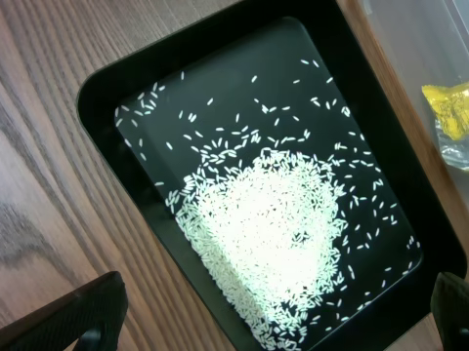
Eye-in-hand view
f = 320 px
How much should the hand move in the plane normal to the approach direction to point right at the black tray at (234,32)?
It's 0.034 m to the left and 0.065 m up.
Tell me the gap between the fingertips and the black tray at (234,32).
Looks like 0.200 m.
